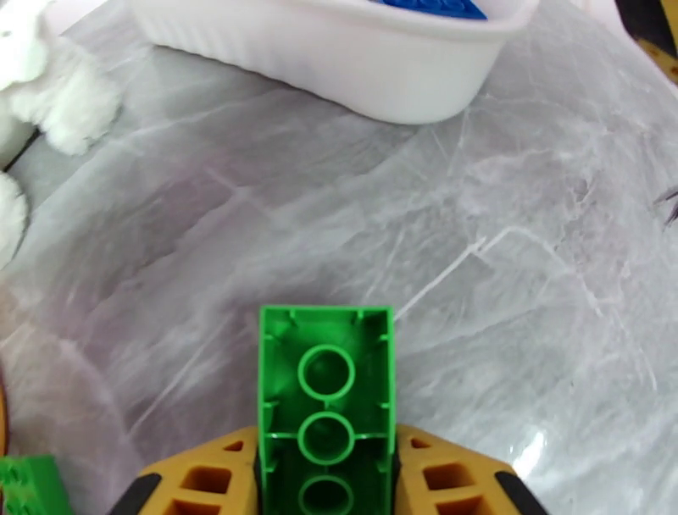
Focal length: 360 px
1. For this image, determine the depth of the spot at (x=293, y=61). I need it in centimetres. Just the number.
12.9
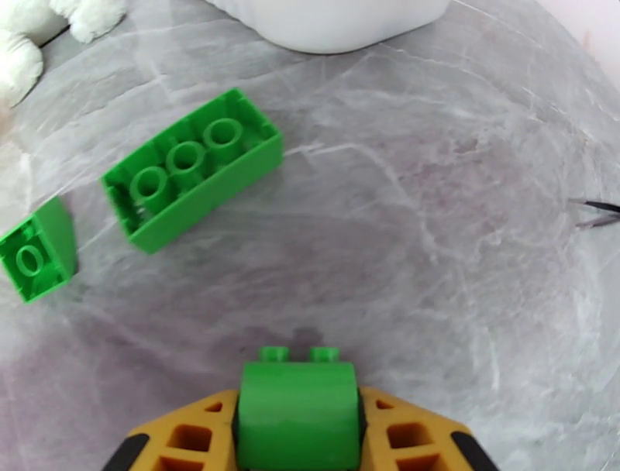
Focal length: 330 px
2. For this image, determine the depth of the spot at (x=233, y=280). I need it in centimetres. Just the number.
11.5
